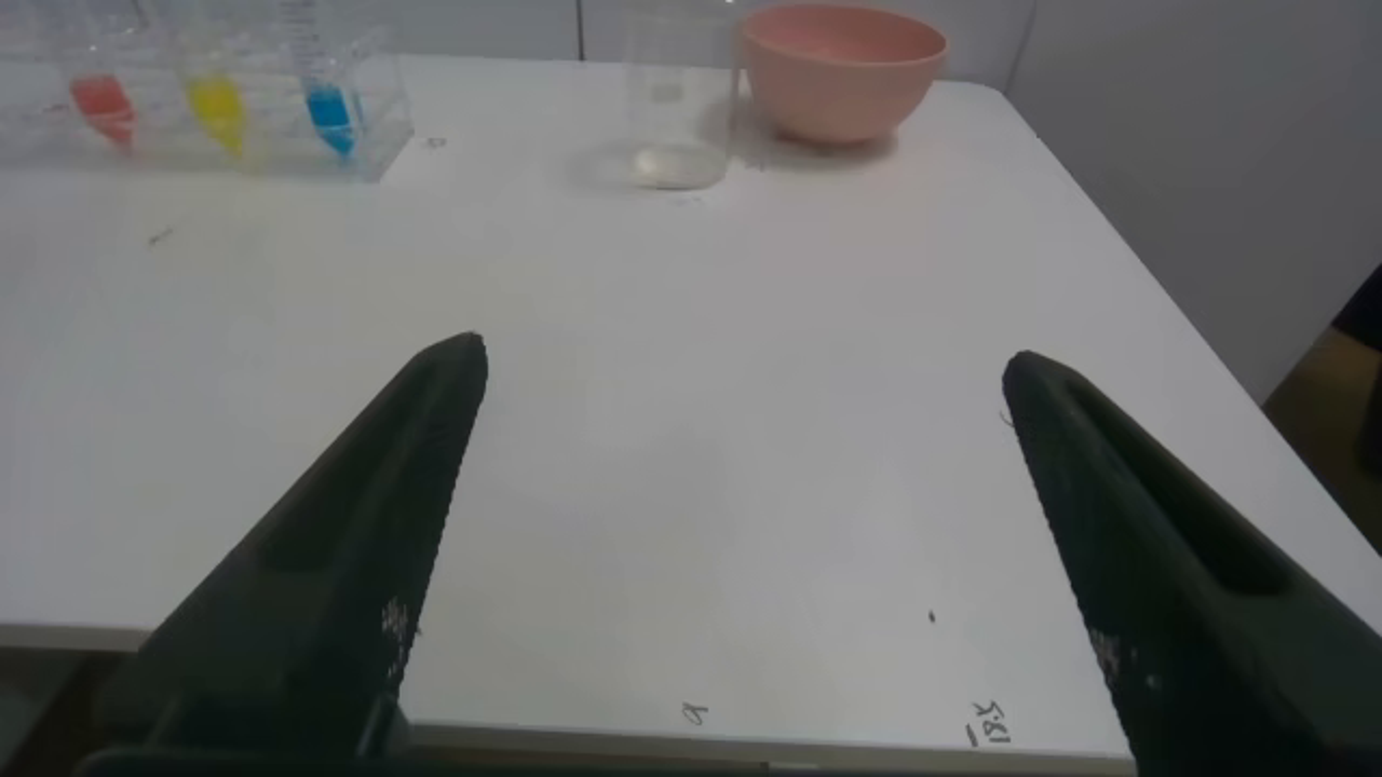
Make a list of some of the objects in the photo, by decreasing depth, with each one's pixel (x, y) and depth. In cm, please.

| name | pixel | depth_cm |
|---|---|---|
| clear glass beaker | [681, 65] | 47.4 |
| pink bowl | [825, 74] | 45.4 |
| test tube with liquid | [309, 72] | 43.2 |

